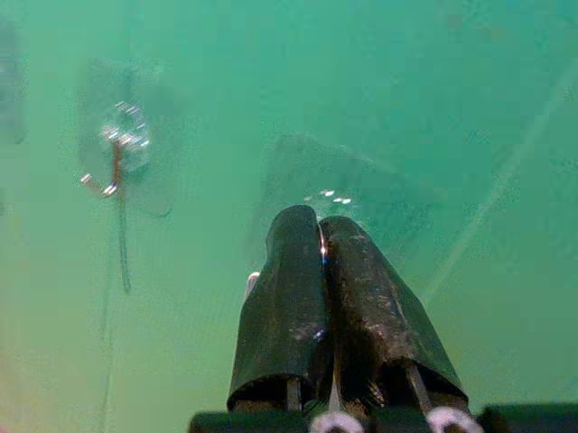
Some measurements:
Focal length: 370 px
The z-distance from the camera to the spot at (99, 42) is 15 cm.
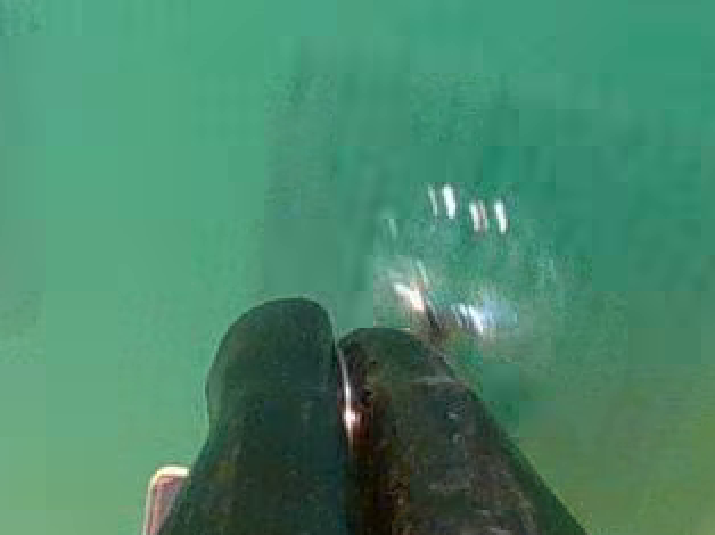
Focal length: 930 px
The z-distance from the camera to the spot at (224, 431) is 8 cm.
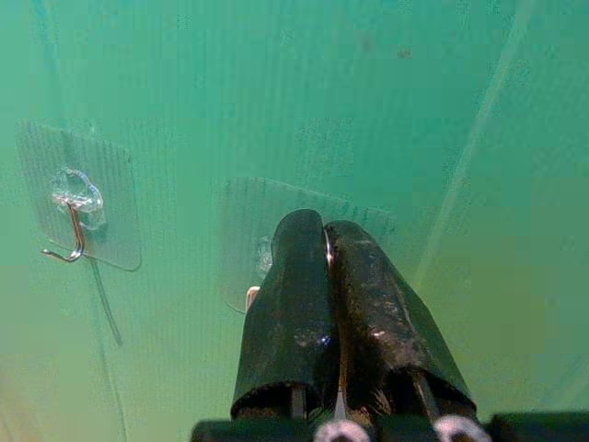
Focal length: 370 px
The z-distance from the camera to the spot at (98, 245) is 16 cm.
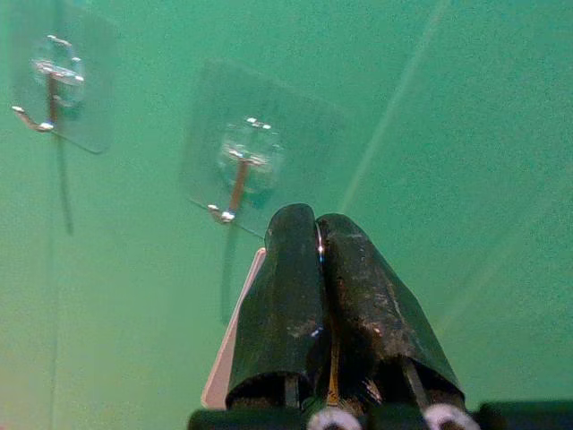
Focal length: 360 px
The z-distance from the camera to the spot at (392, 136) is 12 cm.
